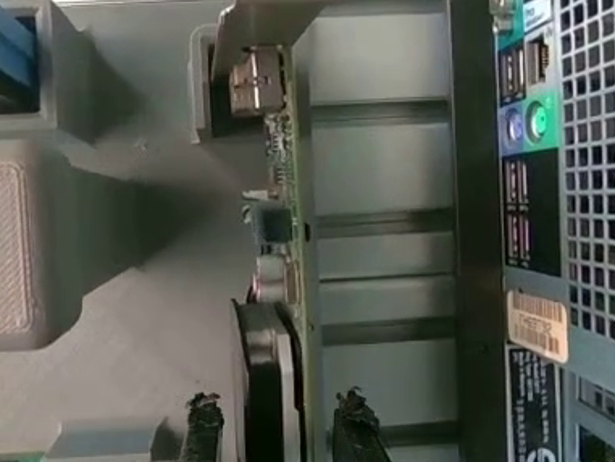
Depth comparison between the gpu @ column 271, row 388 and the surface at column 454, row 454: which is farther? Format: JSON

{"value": "surface at column 454, row 454"}

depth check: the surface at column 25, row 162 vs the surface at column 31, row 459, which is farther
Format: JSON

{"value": "surface at column 31, row 459"}

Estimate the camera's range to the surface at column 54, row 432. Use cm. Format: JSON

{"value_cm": 21.9}

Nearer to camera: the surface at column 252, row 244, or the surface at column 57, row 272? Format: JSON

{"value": "surface at column 57, row 272"}

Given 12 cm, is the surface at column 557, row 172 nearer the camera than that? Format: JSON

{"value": false}

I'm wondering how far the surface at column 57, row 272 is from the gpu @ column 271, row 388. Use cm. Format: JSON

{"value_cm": 7.7}

